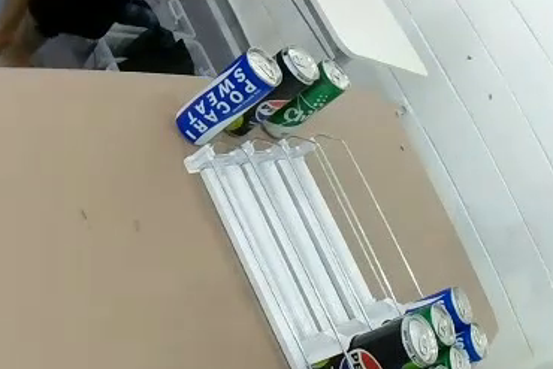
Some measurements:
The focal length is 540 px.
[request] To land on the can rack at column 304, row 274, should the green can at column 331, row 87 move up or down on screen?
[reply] Down
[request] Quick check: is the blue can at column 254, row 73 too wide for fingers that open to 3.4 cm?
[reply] Yes
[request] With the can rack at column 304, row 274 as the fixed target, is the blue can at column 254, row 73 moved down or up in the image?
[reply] Down
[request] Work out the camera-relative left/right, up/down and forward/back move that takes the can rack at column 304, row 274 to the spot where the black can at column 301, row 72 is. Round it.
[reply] 1 cm to the left, 24 cm up and 5 cm back
